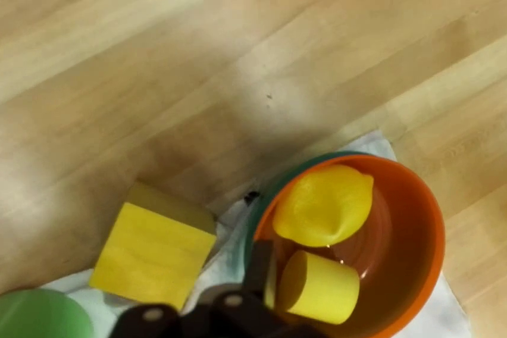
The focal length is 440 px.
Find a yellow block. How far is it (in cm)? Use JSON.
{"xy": [154, 256], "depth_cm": 23.5}
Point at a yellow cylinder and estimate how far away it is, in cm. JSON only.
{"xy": [323, 288], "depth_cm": 26.0}
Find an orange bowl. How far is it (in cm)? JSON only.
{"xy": [412, 256], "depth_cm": 29.7}
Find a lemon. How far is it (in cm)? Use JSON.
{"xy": [327, 205], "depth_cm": 24.4}
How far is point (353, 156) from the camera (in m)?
0.243
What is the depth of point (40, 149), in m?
0.252
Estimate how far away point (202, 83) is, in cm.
26.7
